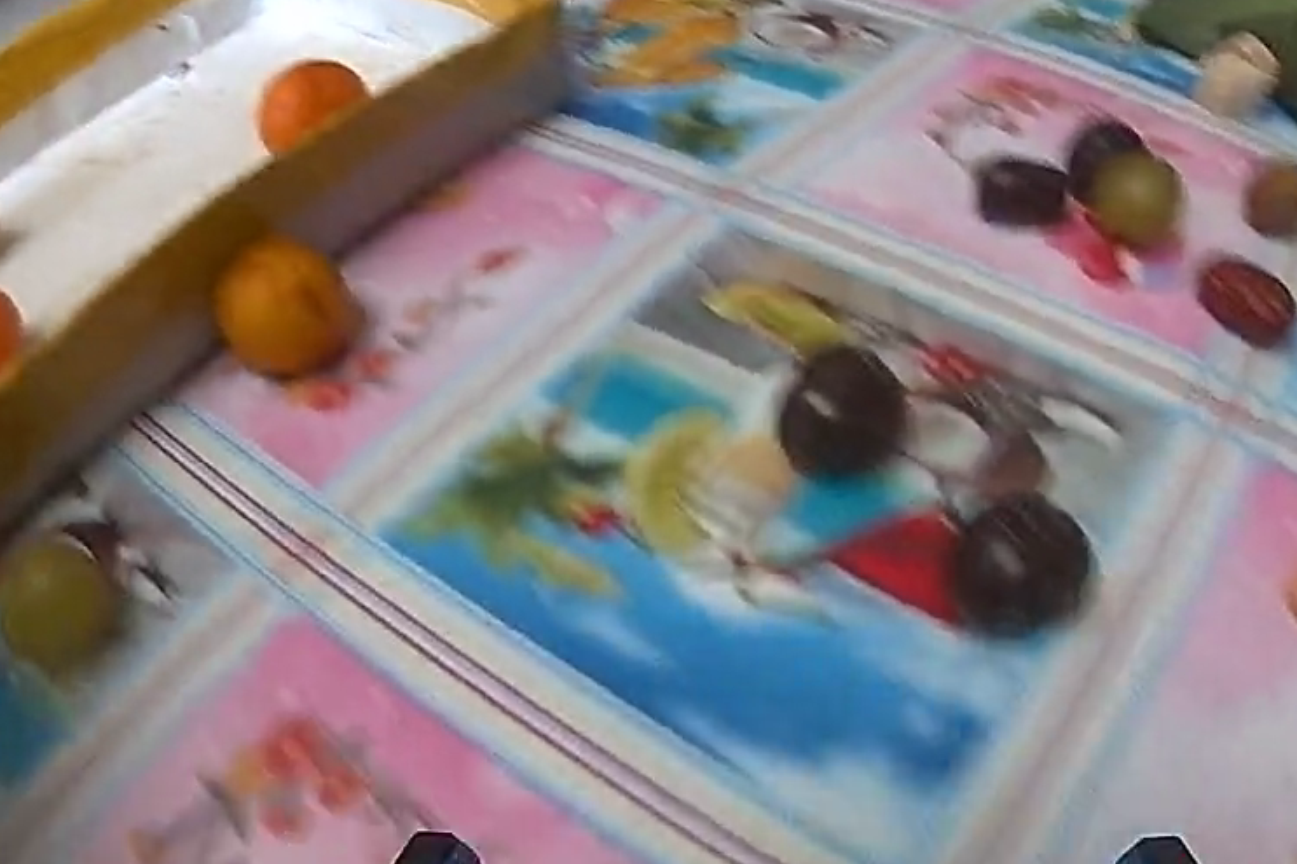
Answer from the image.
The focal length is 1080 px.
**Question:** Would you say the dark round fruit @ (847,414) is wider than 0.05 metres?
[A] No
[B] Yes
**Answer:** A

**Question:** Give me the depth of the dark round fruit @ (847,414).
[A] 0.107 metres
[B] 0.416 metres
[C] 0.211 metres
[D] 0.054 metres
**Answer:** C

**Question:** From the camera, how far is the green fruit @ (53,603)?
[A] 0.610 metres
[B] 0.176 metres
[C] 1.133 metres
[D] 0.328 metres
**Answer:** B

